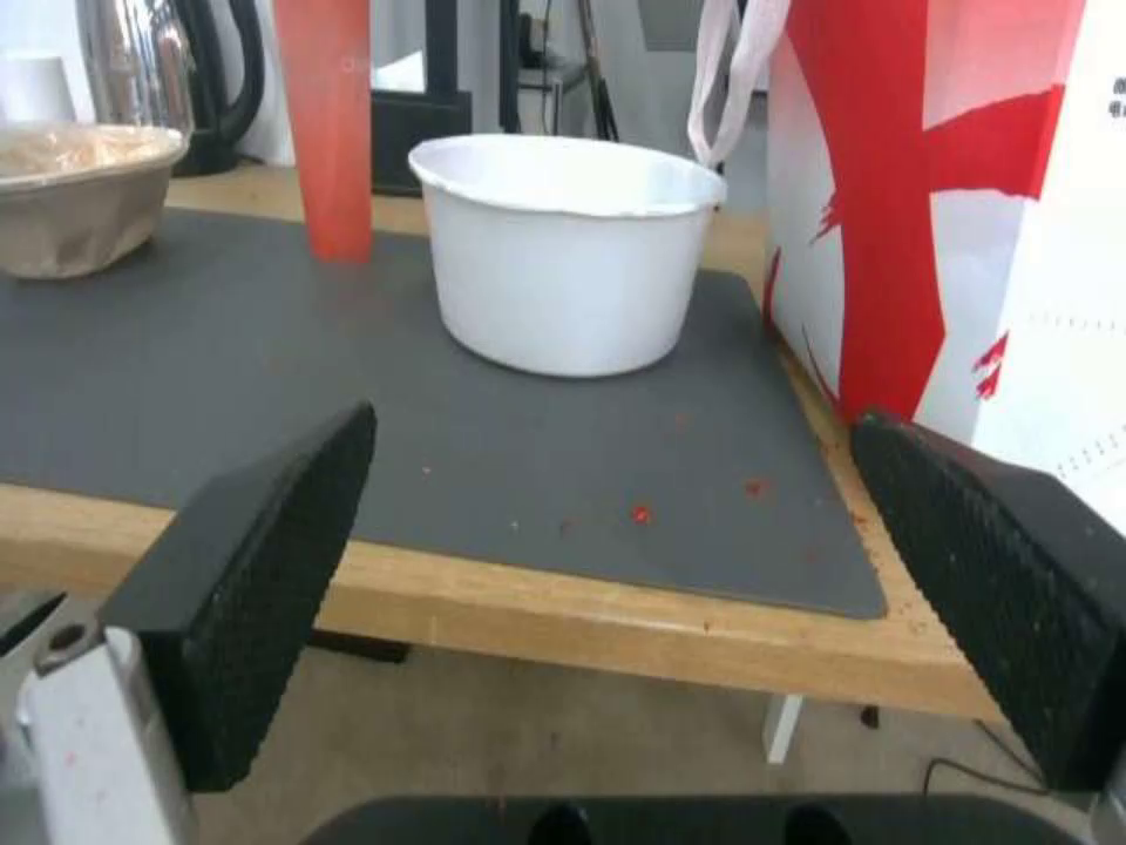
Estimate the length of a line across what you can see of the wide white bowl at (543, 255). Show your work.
Physical size ≈ 18.1 cm
Edges: (431, 249), (699, 265)
Size in pixels = √((699 - 431)² + (265 - 249)²) = 268 px
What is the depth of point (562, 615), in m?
0.222
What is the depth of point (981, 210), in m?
0.224
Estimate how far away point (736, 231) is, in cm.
74.9
